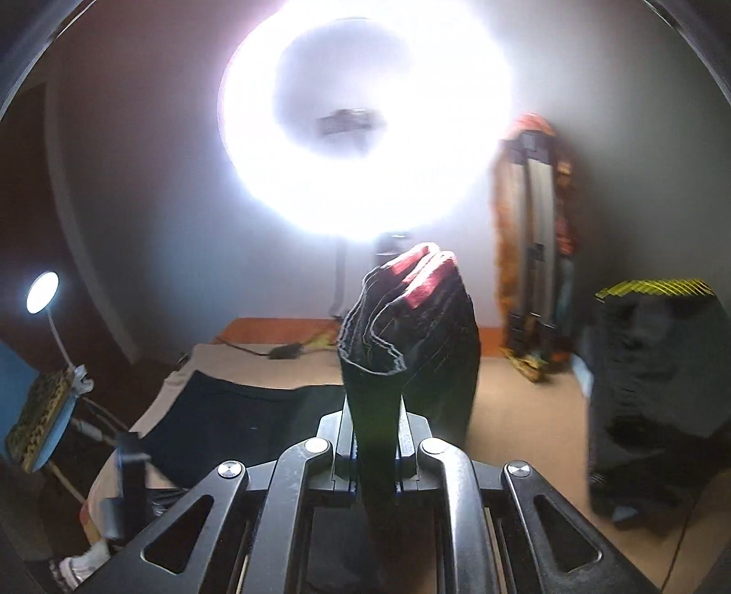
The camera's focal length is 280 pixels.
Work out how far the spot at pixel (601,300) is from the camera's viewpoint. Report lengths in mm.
248 millimeters.

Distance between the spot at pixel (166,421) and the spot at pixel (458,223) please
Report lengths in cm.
58.3 centimeters.

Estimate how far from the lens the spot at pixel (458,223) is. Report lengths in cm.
33.5 centimeters.

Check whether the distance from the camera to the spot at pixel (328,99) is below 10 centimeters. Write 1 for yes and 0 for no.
0

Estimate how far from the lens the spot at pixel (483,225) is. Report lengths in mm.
325 millimeters.

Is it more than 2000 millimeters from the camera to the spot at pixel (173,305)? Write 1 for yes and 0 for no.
0

